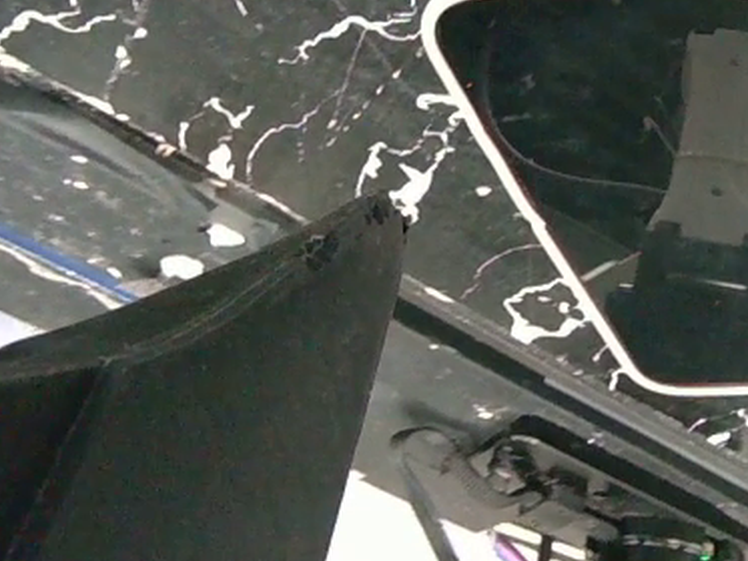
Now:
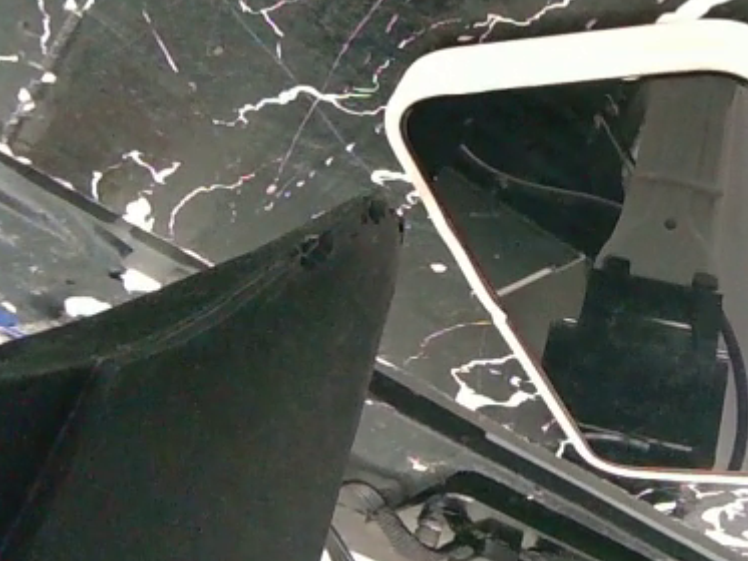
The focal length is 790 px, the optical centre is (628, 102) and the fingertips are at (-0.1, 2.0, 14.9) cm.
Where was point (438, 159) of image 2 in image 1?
[473, 71]
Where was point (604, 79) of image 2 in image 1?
out of view
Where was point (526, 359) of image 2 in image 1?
[574, 281]
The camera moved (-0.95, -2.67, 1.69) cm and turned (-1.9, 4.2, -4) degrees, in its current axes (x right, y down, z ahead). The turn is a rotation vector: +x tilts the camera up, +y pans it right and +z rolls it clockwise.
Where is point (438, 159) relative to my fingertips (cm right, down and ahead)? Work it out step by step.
Match in image 1: (473, 71)
Lens distortion: small
With the camera's turn undone = (473, 71) rotated by (1.9, -4.2, 4) degrees = (415, 31)
Disparity in y = 31 - 159 = -128 px
Pixels from centre = 31 - 102 = -71 px
Depth = (focal length · move down - pixels from centre · move ahead) / disparity = (790 · (-2.67) - (-71) · 1.69) / (-128) = (-2109.3 - (-119.99)) / (-128) = -1989.31 / (-128) = 15.5 cm
Right of the camera = (x - centre x) · depth / focal length = (438 - 628) · 15.5 / 790 = -3.7 cm
Down from the camera = (y - centre y) · depth / focal length = (159 - 102) · 15.5 / 790 = 1.1 cm
From the fingertips = (right, down, depth) - fingertips = (-3.7, 1.1, 15.5) - (-0.1, 2.0, 14.9) = (-3.6, -0.9, 0.6) cm
Would the fingertips close on that exact spot? maybe
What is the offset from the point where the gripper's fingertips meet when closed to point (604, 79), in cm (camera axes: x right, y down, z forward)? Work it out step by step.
Match in image 1: out of view, so can't triangulate
Estimated depth ≈ 12.9 cm
Right of the camera = (x - centre x) · depth / focal length = (604 - 628) · 12.9 / 790 = -0.4 cm
Down from the camera = (y - centre y) · depth / focal length = (79 - 102) · 12.9 / 790 = -0.4 cm
From the fingertips = (right, down, depth) - fingertips = (-0.4, -0.4, 12.9) - (-0.1, 2.0, 14.9) = (-0.3, -2.4, -2.0) cm
Would the fingertips close on that exact spot? no
